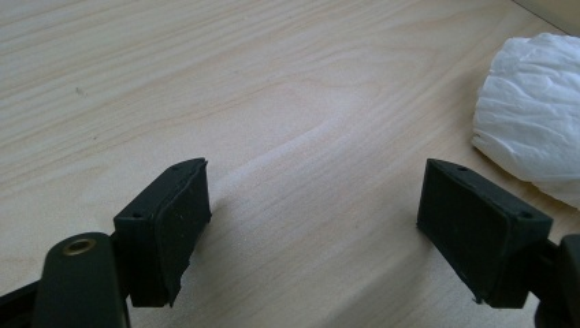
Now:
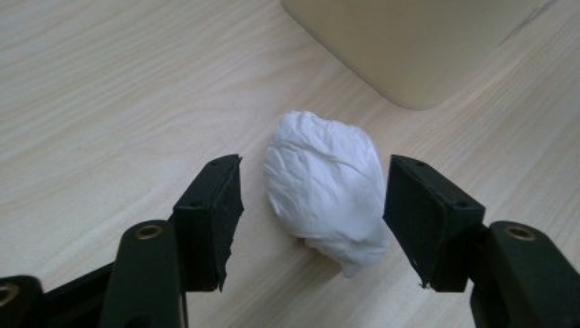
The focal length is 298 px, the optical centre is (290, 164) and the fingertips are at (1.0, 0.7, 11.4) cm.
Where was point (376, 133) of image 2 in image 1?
out of view
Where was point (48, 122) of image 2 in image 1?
[202, 45]
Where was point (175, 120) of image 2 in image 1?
[342, 54]
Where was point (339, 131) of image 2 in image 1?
out of view
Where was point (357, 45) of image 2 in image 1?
out of view
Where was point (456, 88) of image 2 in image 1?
out of view
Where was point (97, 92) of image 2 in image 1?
[252, 21]
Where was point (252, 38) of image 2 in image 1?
out of view
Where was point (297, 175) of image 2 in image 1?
[559, 99]
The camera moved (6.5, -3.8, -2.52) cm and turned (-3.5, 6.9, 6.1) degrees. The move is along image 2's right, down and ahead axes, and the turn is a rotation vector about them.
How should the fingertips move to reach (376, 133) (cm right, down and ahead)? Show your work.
In image 1: out of view, so can't triangulate
Depth ~ 16.9 cm
Right of the camera = (x - centre x) * depth / focal length = (376 - 290) * 16.9 / 298 = 4.9 cm
Down from the camera = (y - centre y) * depth / focal length = (133 - 164) * 16.9 / 298 = -1.8 cm
Offset = (right, down, depth) - fingertips = (4.9, -1.8, 16.9) - (1.0, 0.7, 11.4) = (3.9, -2.5, 5.5) cm
Between the fingers? no
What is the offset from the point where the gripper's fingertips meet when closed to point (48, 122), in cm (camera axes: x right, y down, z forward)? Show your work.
In image 1: (202, 45)
Lens distortion: small
Without the rotation = (202, 45) rotated by (3.5, -6.9, -6.1) degrees = (144, 30)
Shift in x = 144 - 48 = 96 px
Pixels from centre = 144 - 290 = -146 px
Depth = (focal length * move right - pixels from centre * move ahead) / shift = (298 * 6.5 - (-146) * (-2.52)) / 96 = (1937 - 367.92) / 96 = 1569.08 / 96 = 16.3 cm
Right of the camera ~ -13.4 cm
Down from the camera ~ -2.3 cm
Offset = (right, down, depth) - fingertips = (-13.4, -2.3, 16.3) - (1.0, 0.7, 11.4) = (-14.4, -3.0, 4.9) cm
Between the fingers? no
